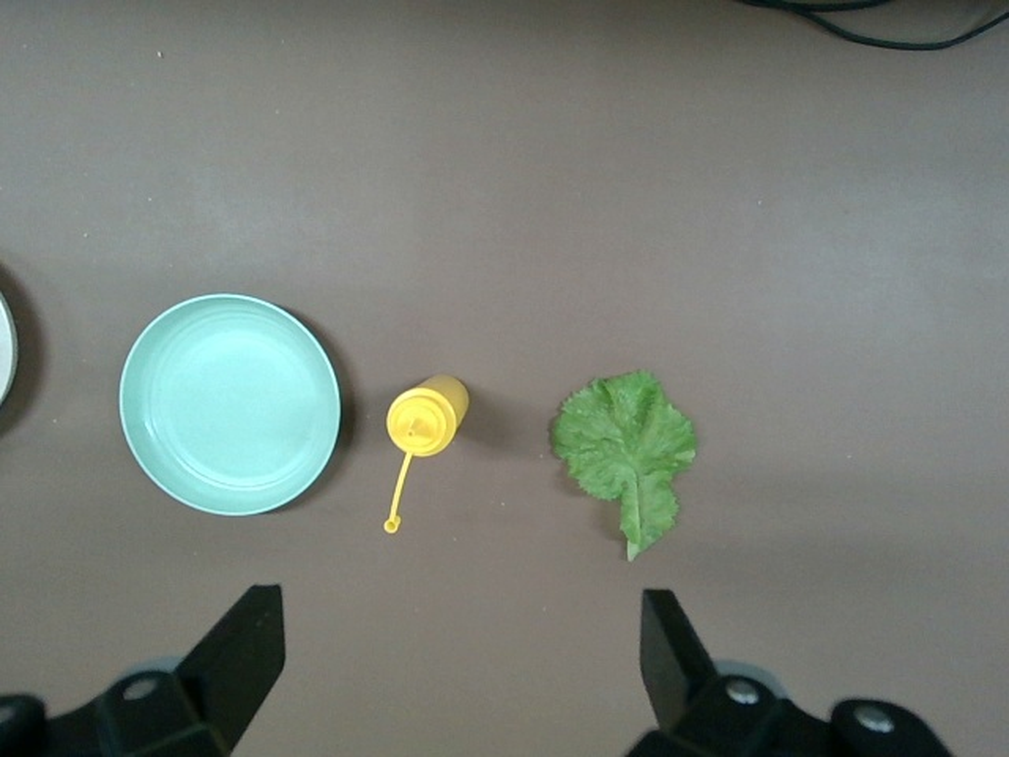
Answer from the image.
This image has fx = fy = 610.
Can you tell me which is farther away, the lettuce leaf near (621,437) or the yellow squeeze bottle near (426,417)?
The lettuce leaf.
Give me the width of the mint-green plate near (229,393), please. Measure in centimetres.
19.8 cm.
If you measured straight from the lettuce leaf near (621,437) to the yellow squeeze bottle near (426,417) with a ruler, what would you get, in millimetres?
215 mm.
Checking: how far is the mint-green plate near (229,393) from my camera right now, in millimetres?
558 mm.
